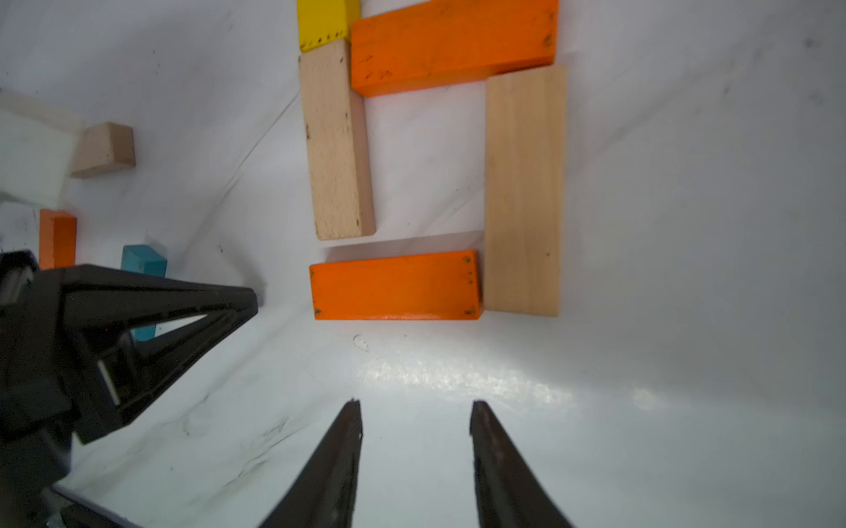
Would you mind estimating how wide the orange bottom bar is?
A: 15 mm
B: 29 mm
B: 29 mm

From this vantage point, how far off is the orange bottom bar?
A: 142 mm
B: 81 mm
A: 142 mm

